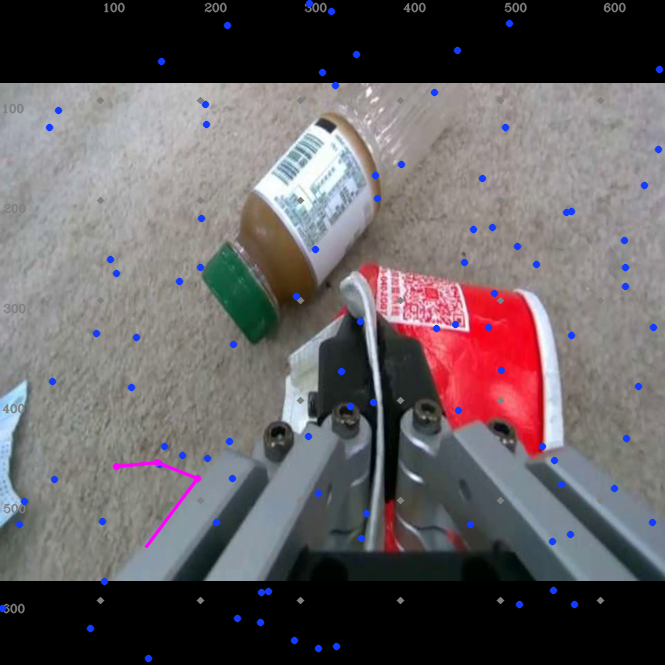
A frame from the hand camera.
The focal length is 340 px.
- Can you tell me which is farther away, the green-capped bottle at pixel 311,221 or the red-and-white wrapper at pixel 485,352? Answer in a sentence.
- The green-capped bottle is deeper.
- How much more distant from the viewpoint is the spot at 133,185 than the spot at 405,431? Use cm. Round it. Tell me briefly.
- Around 21 centimetres, I think.
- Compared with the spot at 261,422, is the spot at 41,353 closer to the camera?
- nope
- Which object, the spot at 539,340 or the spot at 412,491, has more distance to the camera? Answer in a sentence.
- The spot at 539,340 is further.
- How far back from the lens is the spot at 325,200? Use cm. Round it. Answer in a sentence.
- Its depth is about 16 centimetres.
